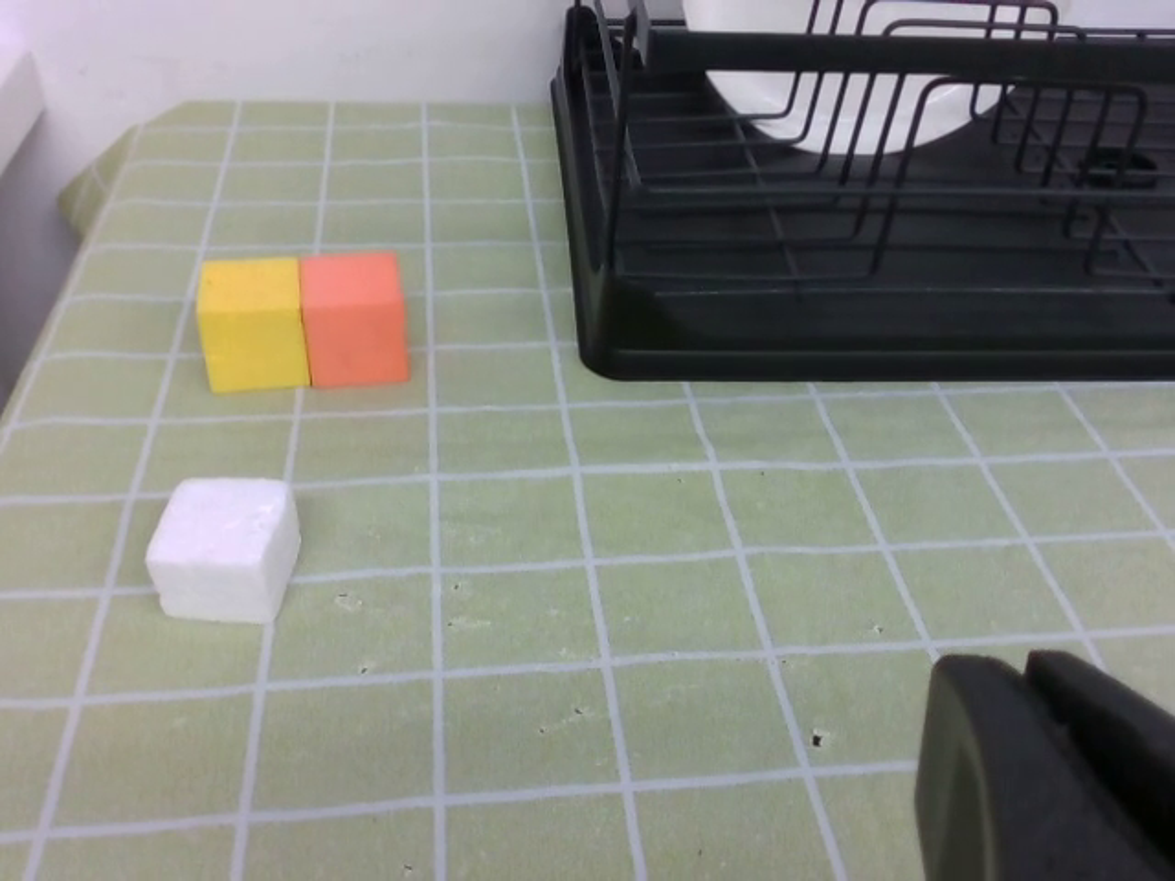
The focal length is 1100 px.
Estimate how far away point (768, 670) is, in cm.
32.5
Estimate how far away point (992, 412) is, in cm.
42.7
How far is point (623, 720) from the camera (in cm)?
30.9
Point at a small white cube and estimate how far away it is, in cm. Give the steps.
Position in the image: (223, 549)
Edges: (150, 545), (298, 554)
Apparent size = √((298 - 150)² + (554 - 545)²) = 148 px
True size ≈ 4.3 cm
Distance from the camera = focal length · true size / apparent size = 1100 · 4.3 / 148 = 32.0 cm
